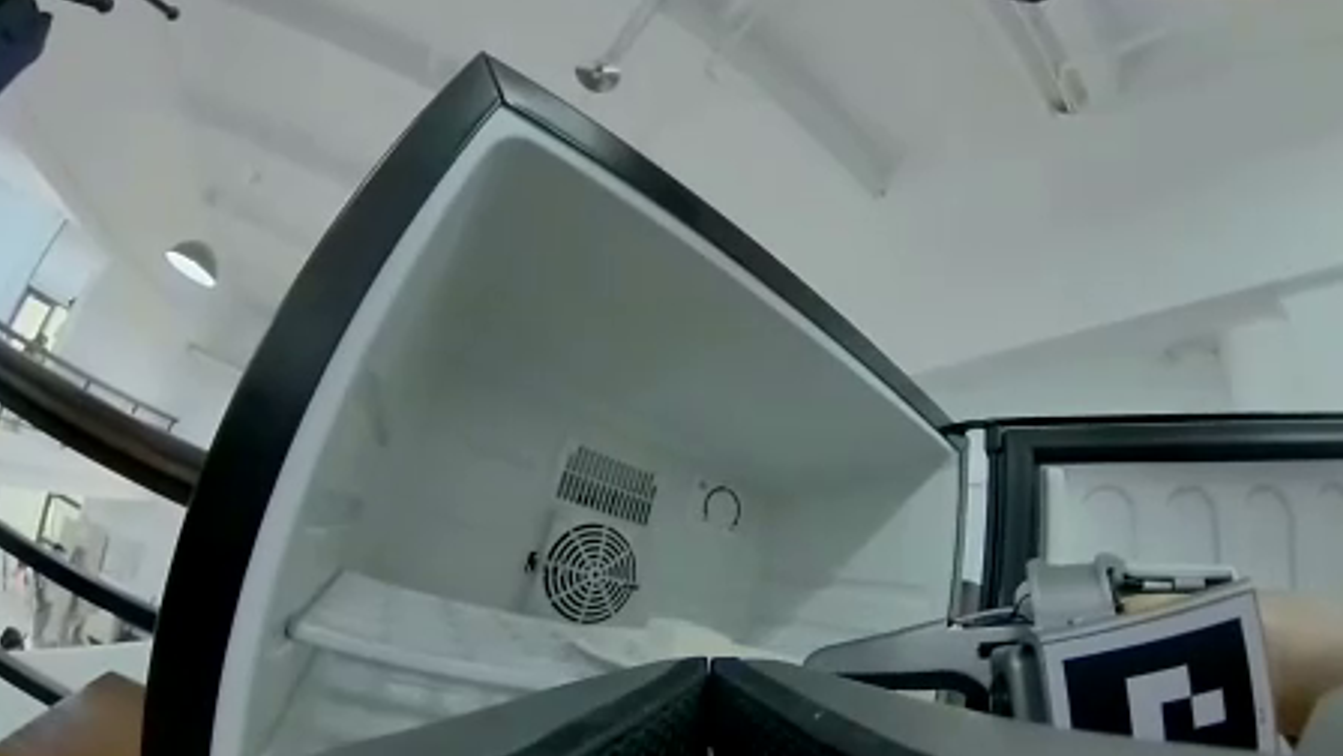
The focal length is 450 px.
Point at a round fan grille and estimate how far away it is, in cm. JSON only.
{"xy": [589, 571], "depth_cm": 35.8}
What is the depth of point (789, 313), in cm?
24.8
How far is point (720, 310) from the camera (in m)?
0.251
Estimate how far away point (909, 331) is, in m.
2.950
